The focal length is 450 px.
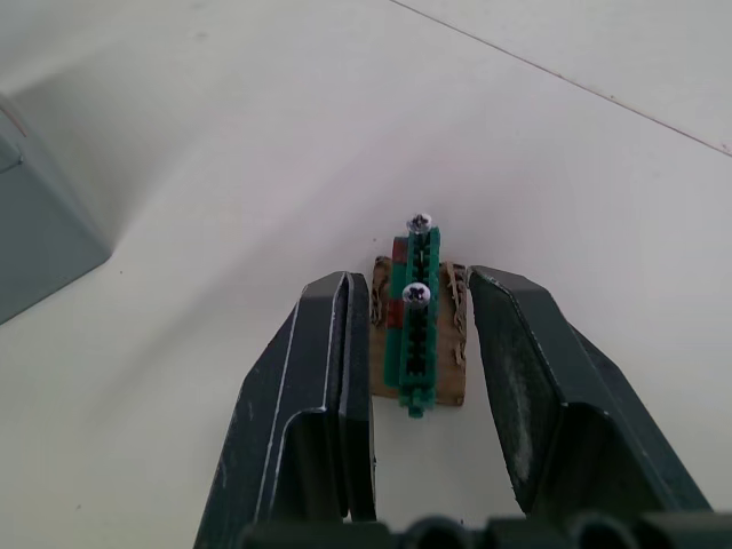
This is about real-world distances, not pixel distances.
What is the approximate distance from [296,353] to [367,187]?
0.089 meters

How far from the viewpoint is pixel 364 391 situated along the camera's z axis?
63mm

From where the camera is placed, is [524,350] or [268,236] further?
[268,236]

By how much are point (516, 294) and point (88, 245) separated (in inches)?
4.63

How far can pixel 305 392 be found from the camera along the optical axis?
61 mm

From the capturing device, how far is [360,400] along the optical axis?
0.062 metres

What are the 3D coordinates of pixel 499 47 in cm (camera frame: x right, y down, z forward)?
(5.6, -9.3, 18.3)

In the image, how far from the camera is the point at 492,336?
0.272ft

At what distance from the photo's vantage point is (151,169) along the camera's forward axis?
0.152m

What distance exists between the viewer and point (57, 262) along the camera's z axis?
0.124 m

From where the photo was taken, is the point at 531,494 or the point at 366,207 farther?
the point at 366,207

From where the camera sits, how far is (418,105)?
165 millimetres

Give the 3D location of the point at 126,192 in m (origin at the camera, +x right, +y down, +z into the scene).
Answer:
(-0.080, -0.026, 0.148)

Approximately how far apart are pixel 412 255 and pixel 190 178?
0.268ft

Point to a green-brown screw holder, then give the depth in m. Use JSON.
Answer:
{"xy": [416, 344], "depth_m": 0.106}

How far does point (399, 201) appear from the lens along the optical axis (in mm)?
141

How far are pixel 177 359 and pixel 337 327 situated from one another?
0.222 feet

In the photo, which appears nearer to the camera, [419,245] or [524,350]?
[524,350]
